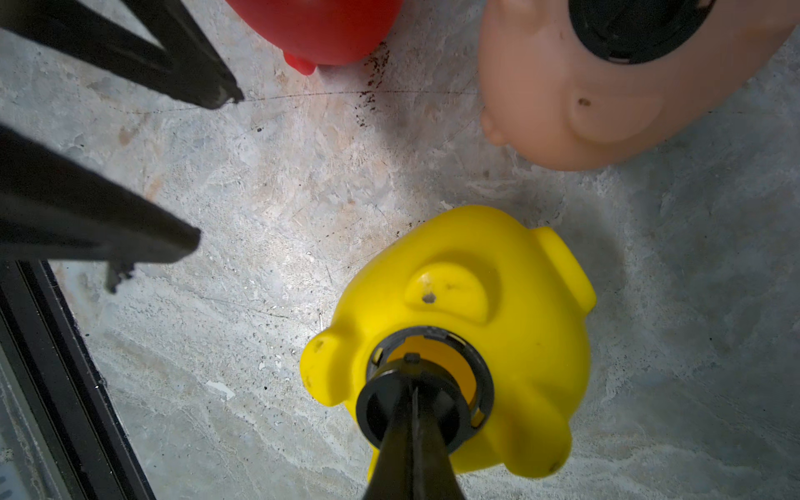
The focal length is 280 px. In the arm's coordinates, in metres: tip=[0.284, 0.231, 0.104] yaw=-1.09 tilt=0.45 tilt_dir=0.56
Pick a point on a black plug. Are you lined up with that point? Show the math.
Black plug: at (376, 415)
Going straight down, the gripper lands at: (413, 323)
Error right in the image ≈ -0.010 m
Error up in the image ≈ -0.002 m
Image right, in the arm's axes = (cos(yaw), sin(yaw)) = (cos(-1.09), sin(-1.09)) = (0.462, -0.887)
Image up, in the arm's axes = (-sin(yaw), cos(yaw)) = (0.887, 0.462)
Move = error right × image right + error up × image up = -0.010 × (0.462, -0.887) + (-0.002) × (0.887, 0.462) = (-0.006, 0.008) m
New position = tip + move = (0.284, 0.231) + (-0.006, 0.008) = (0.278, 0.239) m
Length of the move = √((-0.006)² + 0.008²) = 0.010 m
Lined up (within 0.02 m)? 0.010 < 0.02, so yes
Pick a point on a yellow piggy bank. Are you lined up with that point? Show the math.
Yellow piggy bank: at (528, 347)
Going straight down, the gripper lands at: (413, 323)
Error right in the image ≈ 0.041 m
Error up in the image ≈ 0.019 m (measured in the arm's xy plane; from this camera angle, the point appears below the landing spot)
Image right, in the arm's axes = (cos(yaw), sin(yaw)) = (cos(-1.09), sin(-1.09)) = (0.462, -0.887)
Image up, in the arm's axes = (-sin(yaw), cos(yaw)) = (0.887, 0.462)
Move = error right × image right + error up × image up = 0.041 × (0.462, -0.887) + 0.019 × (0.887, 0.462) = (0.036, -0.028) m
New position = tip + move = (0.284, 0.231) + (0.036, -0.028) = (0.320, 0.203) m
Length of the move = √(0.036² + (-0.028)²) = 0.046 m
Lined up (within 0.02 m)? 0.046 ≥ 0.02, so no
